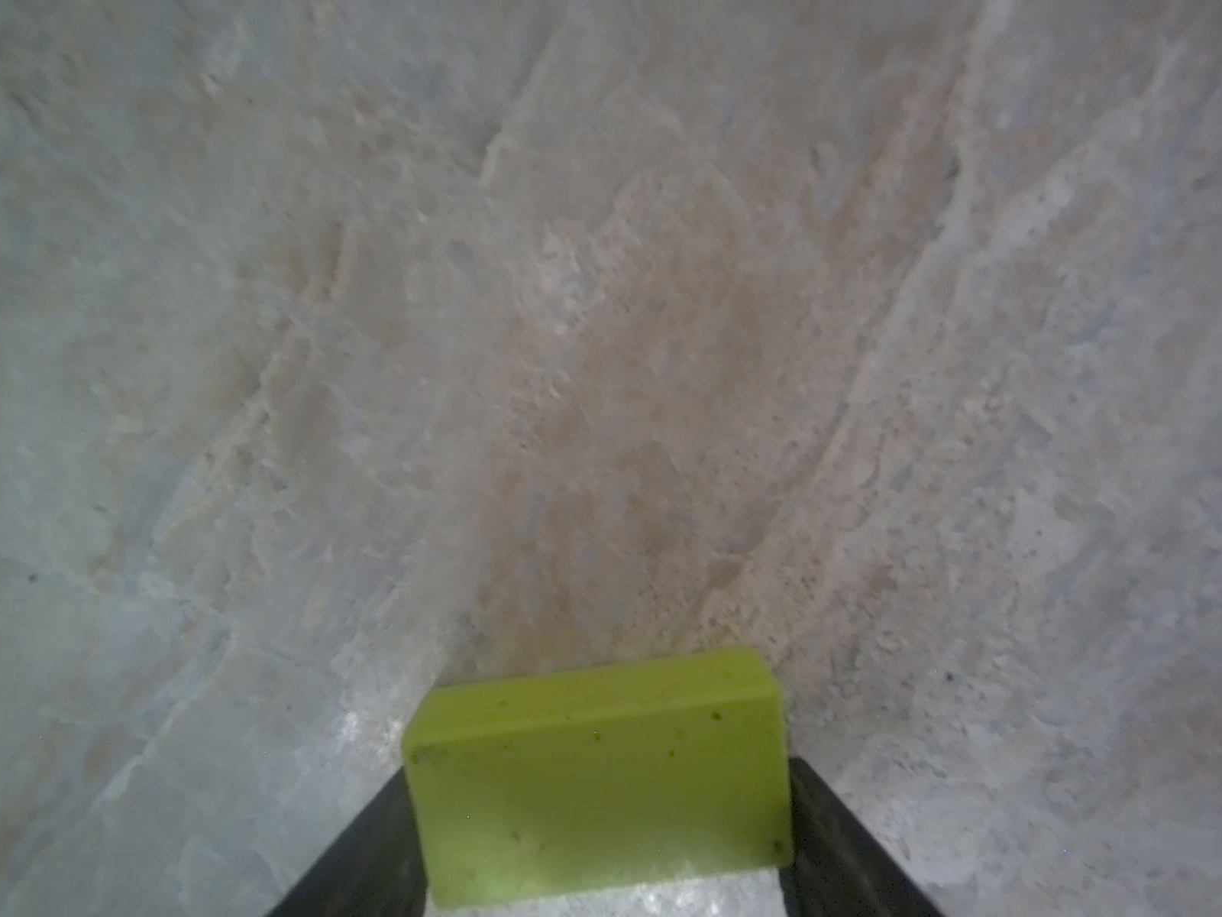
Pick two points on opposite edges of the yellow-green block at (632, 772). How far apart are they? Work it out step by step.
True size ≈ 5.9 cm
Edges: (413, 801), (785, 753)
Size in the image = √((785 - 413)² + (801 - 753)²) = 375 px
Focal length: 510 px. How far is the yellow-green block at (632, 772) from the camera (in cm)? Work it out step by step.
Depth = focal length · true size / size in the image = 510 · 5.9 / 375 = 8.0 cm
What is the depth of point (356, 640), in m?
0.094
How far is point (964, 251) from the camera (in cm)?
8.4
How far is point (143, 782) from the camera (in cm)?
9.8
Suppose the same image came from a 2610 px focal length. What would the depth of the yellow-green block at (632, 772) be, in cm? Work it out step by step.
Depth = focal length · true size / size in the image = 2610 · 5.9 / 375 = 41.1 cm
